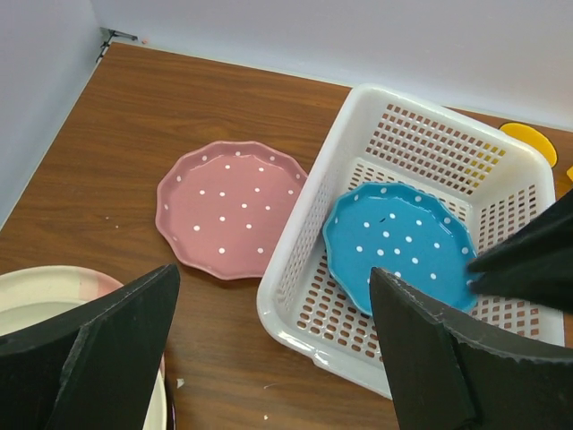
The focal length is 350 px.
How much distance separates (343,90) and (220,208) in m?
0.319

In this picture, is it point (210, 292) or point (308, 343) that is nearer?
point (308, 343)

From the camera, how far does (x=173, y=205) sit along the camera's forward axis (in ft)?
1.356

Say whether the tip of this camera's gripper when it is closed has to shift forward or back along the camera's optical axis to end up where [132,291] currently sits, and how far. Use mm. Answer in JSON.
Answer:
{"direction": "back", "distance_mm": 39}

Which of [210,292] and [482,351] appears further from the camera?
[210,292]

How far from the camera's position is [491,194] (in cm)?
47.2

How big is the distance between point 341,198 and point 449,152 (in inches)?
6.47

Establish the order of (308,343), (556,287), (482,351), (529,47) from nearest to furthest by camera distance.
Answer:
1. (482,351)
2. (556,287)
3. (308,343)
4. (529,47)

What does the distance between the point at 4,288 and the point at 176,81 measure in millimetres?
369

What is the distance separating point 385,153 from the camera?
1.622 ft

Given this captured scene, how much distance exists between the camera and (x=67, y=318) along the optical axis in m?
0.088

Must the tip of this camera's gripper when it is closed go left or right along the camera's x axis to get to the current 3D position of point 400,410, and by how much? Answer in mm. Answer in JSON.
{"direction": "right", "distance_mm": 42}

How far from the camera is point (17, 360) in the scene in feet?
0.199

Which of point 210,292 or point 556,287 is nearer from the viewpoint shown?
point 556,287

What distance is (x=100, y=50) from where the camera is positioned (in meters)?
0.573

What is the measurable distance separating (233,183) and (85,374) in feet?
1.229

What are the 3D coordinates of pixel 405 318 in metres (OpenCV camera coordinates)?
(0.034, 0.030, 0.104)

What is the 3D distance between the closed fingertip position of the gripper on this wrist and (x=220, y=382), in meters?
0.239

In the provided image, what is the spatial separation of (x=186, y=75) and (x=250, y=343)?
419mm

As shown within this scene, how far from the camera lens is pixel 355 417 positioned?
34.0cm

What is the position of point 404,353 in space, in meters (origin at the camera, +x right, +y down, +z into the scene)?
(0.034, 0.041, 0.105)

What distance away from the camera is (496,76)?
60.0 centimetres

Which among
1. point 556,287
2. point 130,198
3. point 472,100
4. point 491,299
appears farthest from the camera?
point 472,100

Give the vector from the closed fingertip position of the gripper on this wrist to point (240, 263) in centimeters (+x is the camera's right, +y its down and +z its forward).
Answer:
(-5.0, 2.7, 24.3)

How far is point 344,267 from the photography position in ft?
1.320

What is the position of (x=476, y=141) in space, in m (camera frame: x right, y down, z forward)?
(0.235, -0.097, 0.441)

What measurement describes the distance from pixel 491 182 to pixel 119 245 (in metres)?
0.475
